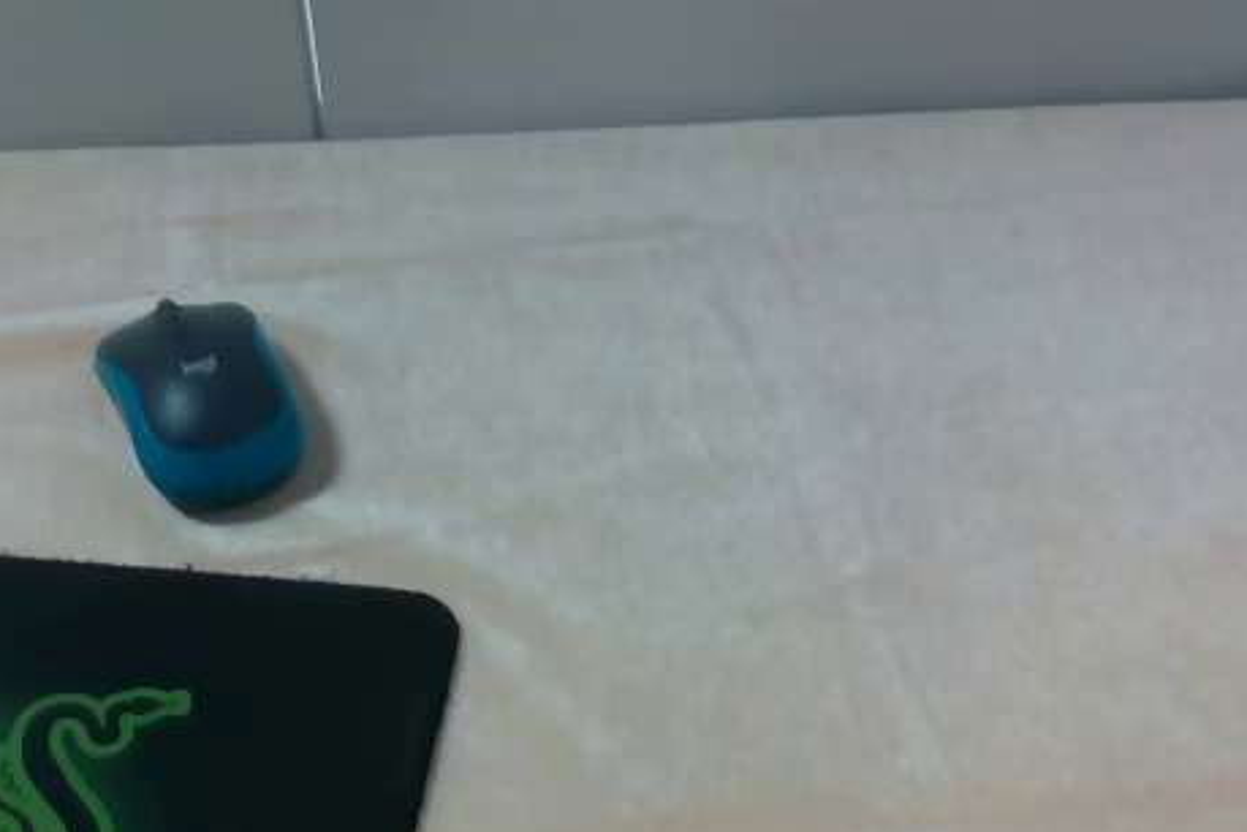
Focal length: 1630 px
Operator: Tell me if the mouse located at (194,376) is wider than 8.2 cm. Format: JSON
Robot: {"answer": false}
